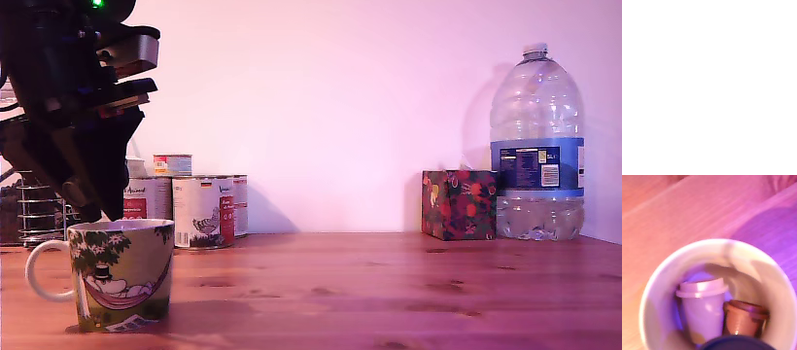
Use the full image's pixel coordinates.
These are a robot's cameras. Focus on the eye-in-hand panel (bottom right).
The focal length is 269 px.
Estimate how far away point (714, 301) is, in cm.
17.7
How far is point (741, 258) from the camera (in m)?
0.154
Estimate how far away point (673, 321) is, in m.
0.187
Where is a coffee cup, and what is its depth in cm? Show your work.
Position in the image: (719, 312)
Edge pixels: (680, 314), (722, 310)
Size in pixels = √((722 - 680)² + (314 - 310)²) = 42 px
Physical size ≈ 3.1 cm
Depth = focal length × physical size / size in pixels = 269 × 3.1 / 42 = 19.9 cm
